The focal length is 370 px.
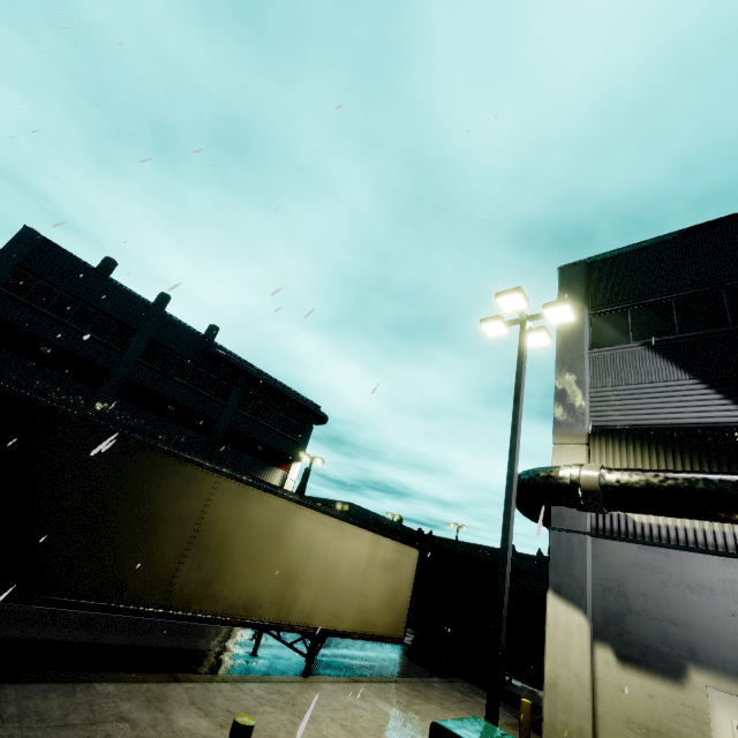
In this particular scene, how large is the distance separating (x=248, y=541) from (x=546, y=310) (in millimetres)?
9210

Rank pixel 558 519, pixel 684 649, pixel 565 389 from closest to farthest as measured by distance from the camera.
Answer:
pixel 684 649 → pixel 558 519 → pixel 565 389

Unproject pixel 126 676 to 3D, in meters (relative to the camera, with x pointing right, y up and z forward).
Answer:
(-4.21, -5.33, 6.39)

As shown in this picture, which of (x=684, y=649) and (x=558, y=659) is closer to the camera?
(x=684, y=649)

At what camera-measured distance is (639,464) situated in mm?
9969

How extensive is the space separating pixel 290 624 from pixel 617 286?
1451 centimetres

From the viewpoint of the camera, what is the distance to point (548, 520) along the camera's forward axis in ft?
38.6

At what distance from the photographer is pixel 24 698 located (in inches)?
198

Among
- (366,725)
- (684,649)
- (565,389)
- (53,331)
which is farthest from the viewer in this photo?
(53,331)

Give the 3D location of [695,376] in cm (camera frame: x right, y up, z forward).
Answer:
(899, -21, 1015)

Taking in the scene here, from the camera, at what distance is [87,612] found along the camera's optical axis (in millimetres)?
9797

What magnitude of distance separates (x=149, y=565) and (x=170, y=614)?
1.01m

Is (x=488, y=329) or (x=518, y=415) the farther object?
(x=488, y=329)

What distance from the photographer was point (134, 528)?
21.8 ft

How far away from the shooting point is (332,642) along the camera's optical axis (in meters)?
14.5

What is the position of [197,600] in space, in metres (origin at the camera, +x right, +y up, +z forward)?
(-3.35, -4.53, 7.23)

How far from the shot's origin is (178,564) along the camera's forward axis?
7.07 meters

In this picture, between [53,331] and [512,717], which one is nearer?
[512,717]

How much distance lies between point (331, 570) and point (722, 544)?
9053 millimetres

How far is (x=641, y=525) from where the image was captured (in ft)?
30.5

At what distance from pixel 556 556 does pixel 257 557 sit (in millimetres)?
7777

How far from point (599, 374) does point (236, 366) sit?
25.4 m

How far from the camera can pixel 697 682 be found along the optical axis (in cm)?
748
